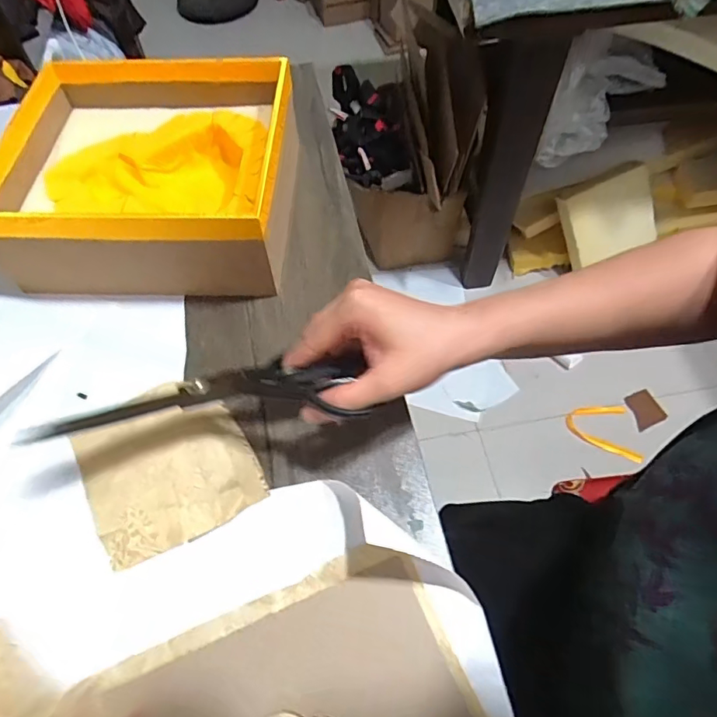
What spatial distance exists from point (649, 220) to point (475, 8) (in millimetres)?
891

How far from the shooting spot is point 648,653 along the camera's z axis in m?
0.243

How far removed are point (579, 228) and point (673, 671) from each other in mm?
1227

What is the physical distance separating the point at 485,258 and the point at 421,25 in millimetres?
571

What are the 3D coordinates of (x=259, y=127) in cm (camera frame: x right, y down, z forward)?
(-9.9, -23.0, 50.1)

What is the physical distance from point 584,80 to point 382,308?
0.999m

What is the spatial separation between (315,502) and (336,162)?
0.356m

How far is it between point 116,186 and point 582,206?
3.614 feet

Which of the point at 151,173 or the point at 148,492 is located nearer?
the point at 148,492

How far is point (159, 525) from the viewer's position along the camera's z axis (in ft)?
1.172

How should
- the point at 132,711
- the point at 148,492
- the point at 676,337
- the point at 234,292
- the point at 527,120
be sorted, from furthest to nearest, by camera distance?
the point at 527,120
the point at 234,292
the point at 676,337
the point at 148,492
the point at 132,711

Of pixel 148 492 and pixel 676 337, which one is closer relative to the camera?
pixel 148 492

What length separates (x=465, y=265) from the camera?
1.384 m

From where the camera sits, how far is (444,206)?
121.2cm

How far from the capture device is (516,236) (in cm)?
135.6

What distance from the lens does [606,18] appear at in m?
0.789

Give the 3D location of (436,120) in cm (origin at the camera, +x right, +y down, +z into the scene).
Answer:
(15.7, -48.4, 103.5)

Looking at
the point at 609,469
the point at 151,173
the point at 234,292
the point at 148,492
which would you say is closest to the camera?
the point at 148,492

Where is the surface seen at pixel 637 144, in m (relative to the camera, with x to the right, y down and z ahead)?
(0.705, -0.542, 1.302)

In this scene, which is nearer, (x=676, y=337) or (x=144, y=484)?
(x=144, y=484)

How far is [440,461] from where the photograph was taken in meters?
1.387

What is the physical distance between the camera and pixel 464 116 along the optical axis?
105.3 centimetres

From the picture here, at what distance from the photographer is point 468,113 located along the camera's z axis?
3.431 ft
